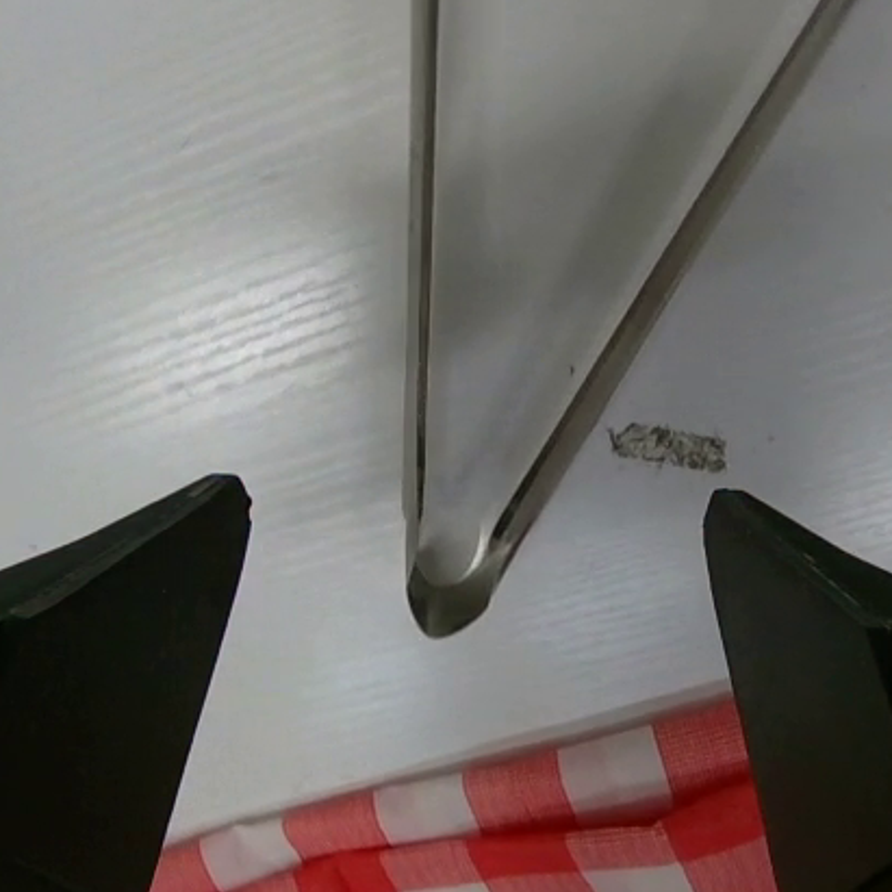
Do you need to move left to be aligned with the red checked cloth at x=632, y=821? no
